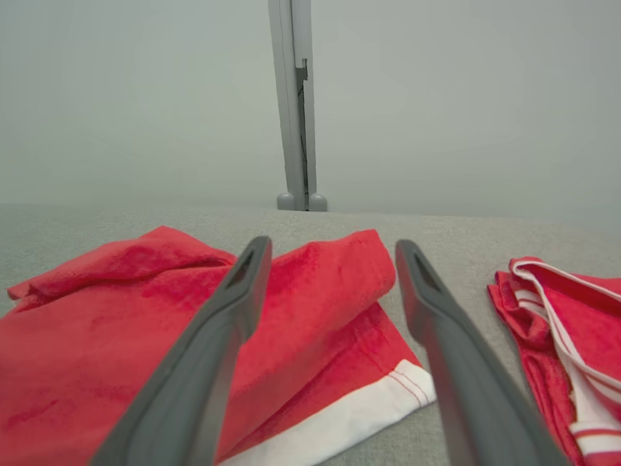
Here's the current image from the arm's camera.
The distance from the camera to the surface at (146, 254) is 20.0 cm.
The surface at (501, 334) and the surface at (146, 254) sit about 24.4 cm from each other.
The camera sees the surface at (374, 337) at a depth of 21.6 cm.
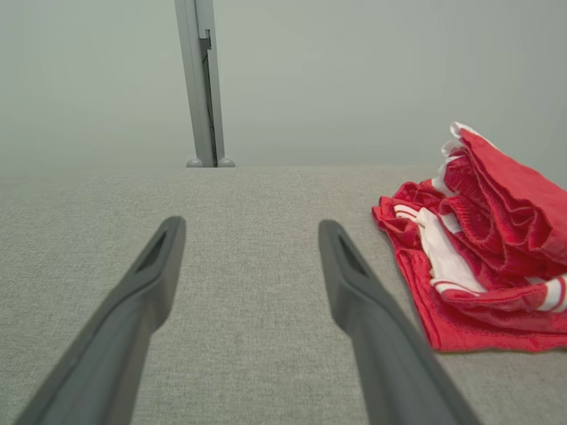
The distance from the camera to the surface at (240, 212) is 34.4 cm.
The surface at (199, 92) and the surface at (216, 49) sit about 8.9 cm from each other.
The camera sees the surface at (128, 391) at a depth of 6.2 cm.
